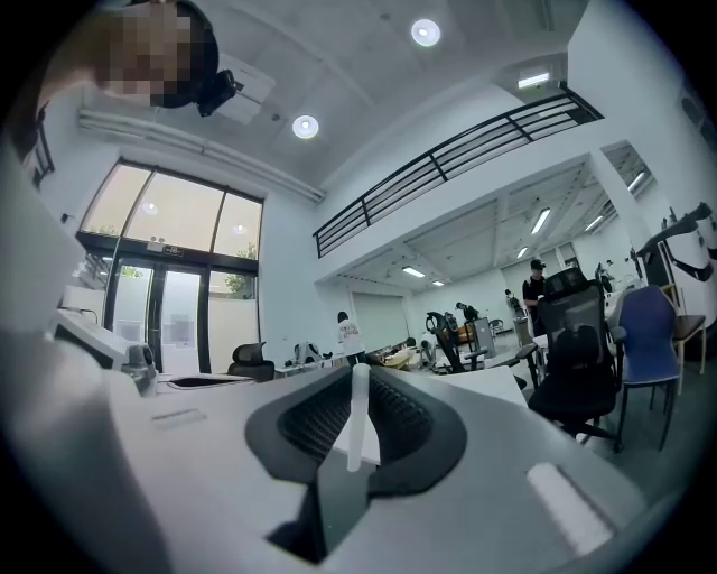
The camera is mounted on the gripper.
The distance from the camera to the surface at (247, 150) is 292 cm.
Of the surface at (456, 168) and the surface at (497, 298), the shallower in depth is the surface at (456, 168).
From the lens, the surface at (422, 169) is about 243 cm away.
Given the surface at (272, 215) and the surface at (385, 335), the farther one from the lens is the surface at (385, 335).
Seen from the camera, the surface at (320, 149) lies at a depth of 347 cm.
